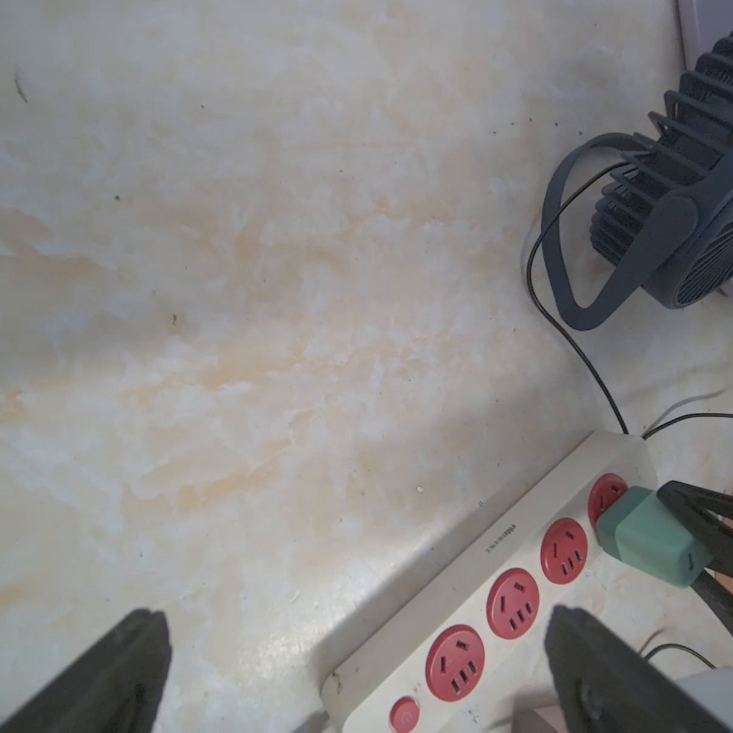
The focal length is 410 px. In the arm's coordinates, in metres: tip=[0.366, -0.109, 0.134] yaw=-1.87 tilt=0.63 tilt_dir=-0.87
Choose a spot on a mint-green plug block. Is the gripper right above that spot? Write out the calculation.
Mint-green plug block: at (643, 536)
Going straight down, the gripper lands at: (256, 503)
Error right in the picture ~ 0.198 m
Error up in the picture ~ -0.020 m
Picture right, in the arm's axes = (cos(yaw), sin(yaw)) = (cos(-1.87), sin(-1.87)) = (-0.295, -0.956)
Picture up, in the arm's axes = (-sin(yaw), cos(yaw)) = (0.956, -0.295)
Move = error right * picture right + error up * picture up = 0.198 * (-0.295, -0.956) + (-0.020) * (0.956, -0.295) = (-0.078, -0.183) m
Goal = tip + move = (0.366, -0.109) + (-0.078, -0.183) = (0.288, -0.292) m
Length of the move = sqrt((-0.078)**2 + (-0.183)**2) = 0.199 m
Lined up (within 0.02 m)? 0.199 >= 0.02, so no
